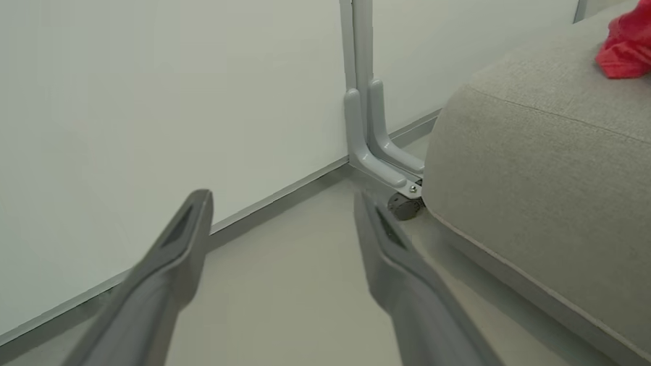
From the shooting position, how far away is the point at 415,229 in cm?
73.9

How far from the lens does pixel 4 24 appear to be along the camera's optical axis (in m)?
0.365

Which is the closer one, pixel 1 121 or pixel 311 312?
pixel 1 121

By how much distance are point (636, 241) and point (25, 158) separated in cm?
72.4

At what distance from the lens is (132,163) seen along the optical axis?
53.5 centimetres

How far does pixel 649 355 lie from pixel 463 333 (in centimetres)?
50.1

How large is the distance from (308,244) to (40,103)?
518mm

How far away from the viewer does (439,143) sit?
1.828 ft

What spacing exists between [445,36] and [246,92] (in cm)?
53.2

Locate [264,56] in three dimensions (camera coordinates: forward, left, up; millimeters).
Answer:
(610, 105, 219)

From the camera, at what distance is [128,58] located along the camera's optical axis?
471mm

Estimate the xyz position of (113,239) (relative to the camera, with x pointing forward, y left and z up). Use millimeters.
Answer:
(565, 363, -99)

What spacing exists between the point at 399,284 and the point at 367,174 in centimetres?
73.2

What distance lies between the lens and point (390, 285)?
8.7 centimetres

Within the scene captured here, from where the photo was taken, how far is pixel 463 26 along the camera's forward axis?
908 mm

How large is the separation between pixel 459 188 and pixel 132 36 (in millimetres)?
513

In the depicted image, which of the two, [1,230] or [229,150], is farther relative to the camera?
[229,150]

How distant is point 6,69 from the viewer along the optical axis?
1.254 feet

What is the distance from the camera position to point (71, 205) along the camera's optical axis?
0.497 m

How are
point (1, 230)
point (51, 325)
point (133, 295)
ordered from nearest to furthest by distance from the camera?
1. point (133, 295)
2. point (1, 230)
3. point (51, 325)

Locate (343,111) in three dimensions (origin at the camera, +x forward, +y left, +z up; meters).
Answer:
(0.786, -0.038, 0.154)

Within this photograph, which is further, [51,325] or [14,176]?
[51,325]

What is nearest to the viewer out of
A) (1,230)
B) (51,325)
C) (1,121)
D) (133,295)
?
(133,295)
